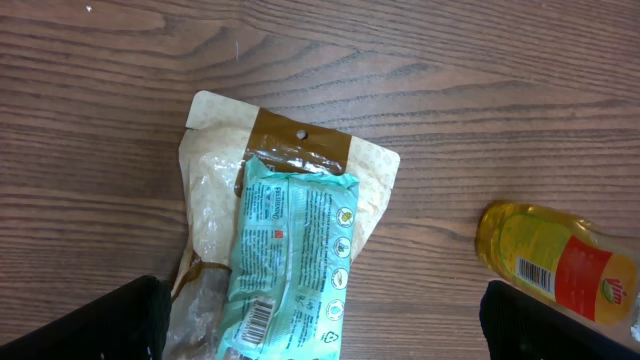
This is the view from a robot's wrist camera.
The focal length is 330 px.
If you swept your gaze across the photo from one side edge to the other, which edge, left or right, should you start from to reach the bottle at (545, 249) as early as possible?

Right.

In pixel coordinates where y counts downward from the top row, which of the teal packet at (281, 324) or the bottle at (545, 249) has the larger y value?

The teal packet.

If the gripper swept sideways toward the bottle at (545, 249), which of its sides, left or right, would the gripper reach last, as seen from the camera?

Right.

